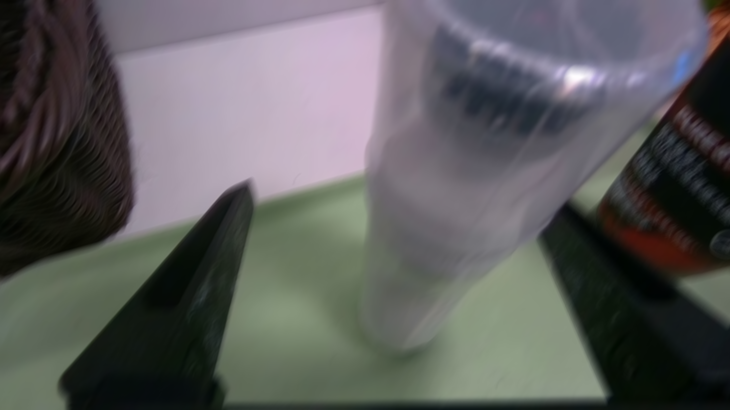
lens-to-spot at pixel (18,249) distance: 0.148 m
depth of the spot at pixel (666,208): 0.139 m
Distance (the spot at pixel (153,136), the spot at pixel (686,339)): 0.260 m
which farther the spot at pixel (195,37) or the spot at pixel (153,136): the spot at pixel (195,37)
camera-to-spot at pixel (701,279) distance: 0.186 m
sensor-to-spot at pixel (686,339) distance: 0.065 m
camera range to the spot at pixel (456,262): 0.075 m
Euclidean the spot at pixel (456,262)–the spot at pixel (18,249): 0.176 m
